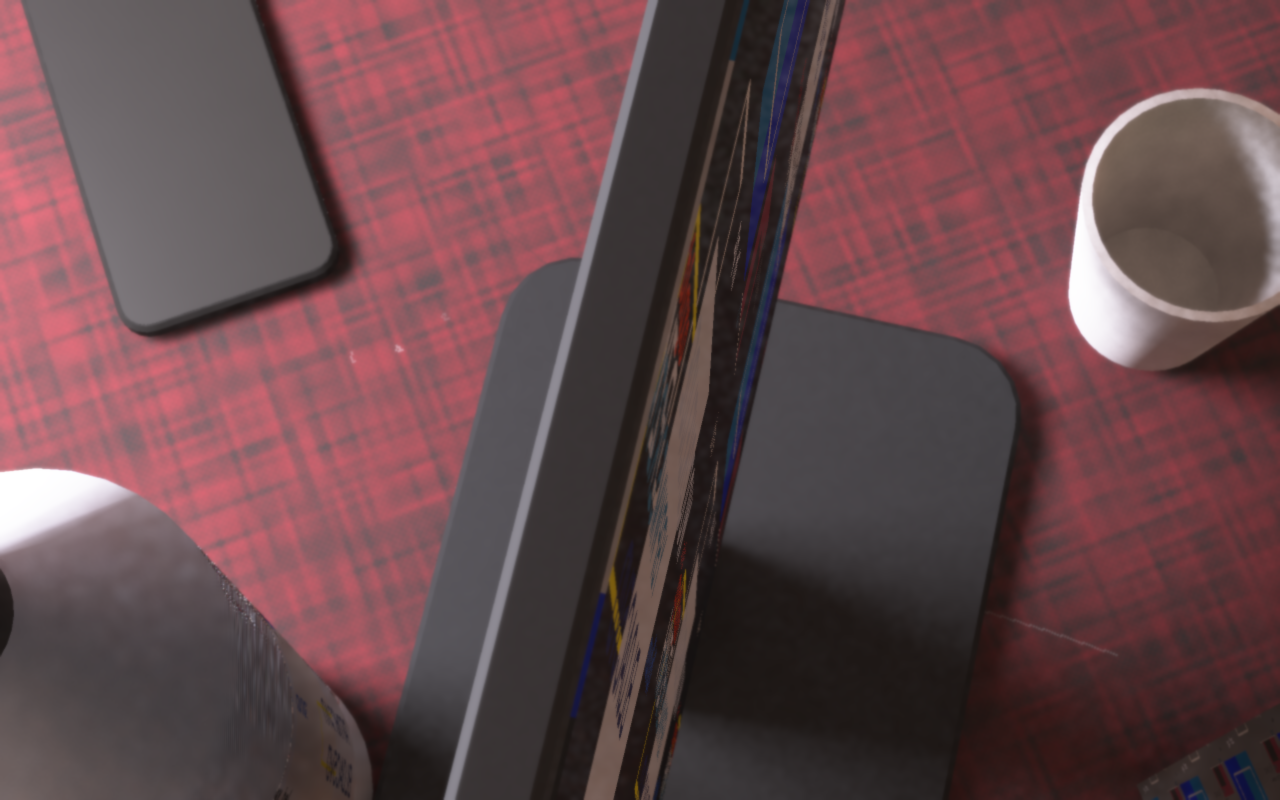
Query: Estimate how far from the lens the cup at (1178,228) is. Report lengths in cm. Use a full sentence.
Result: The distance between the camera and the cup at (1178,228) comes out to 74cm.
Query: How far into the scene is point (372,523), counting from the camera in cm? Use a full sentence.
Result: The z-distance from the camera to point (372,523) is 72cm.
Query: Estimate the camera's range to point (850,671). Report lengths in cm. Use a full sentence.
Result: The camera is separated from point (850,671) by 70cm.
